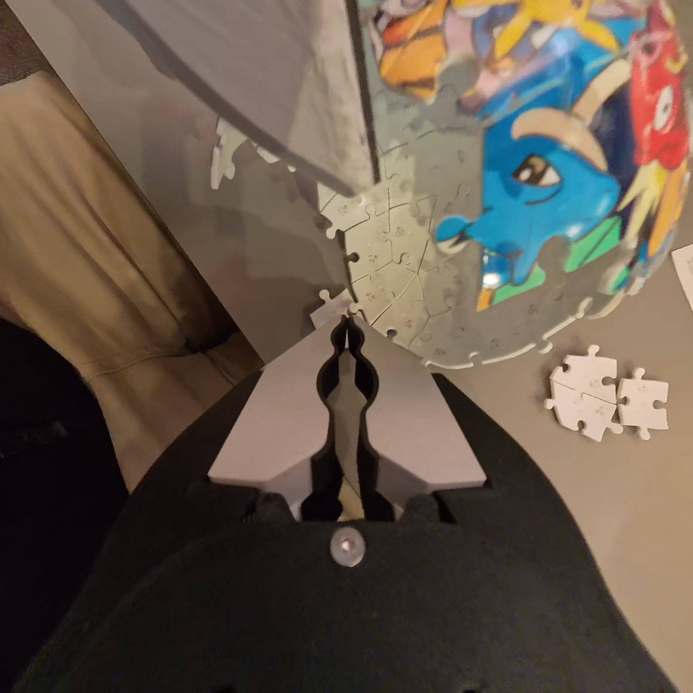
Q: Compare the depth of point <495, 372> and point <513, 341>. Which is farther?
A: point <495, 372>
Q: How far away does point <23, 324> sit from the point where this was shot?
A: about 15.3 centimetres
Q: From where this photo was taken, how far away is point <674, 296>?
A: about 17.2 centimetres
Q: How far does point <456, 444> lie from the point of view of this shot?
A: about 7.2 centimetres
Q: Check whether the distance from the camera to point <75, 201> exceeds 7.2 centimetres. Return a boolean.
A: true
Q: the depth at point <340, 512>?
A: about 16.1 centimetres
